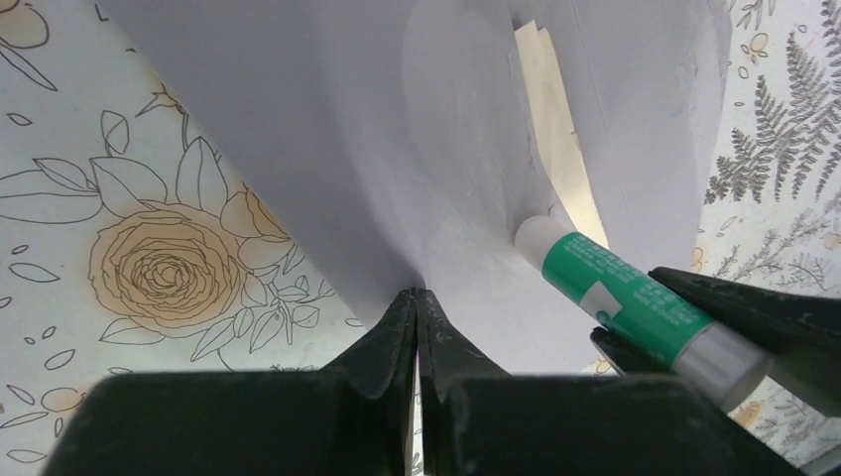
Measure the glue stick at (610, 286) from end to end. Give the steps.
Physical span ~ 7.7 cm
Edges: (522, 225), (755, 388)
Apparent span = sqrt((755 - 522)**2 + (388 - 225)**2) = 284 px
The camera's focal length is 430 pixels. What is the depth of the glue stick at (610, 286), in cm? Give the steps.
Depth = focal length * physical span / apparent span = 430 * 7.7 / 284 = 11.7 cm
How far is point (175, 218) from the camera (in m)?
0.115
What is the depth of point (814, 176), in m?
0.205
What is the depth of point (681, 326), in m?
0.104
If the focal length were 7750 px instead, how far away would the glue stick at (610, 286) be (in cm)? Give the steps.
Depth = focal length * physical span / apparent span = 7750 * 7.7 / 284 = 210.1 cm
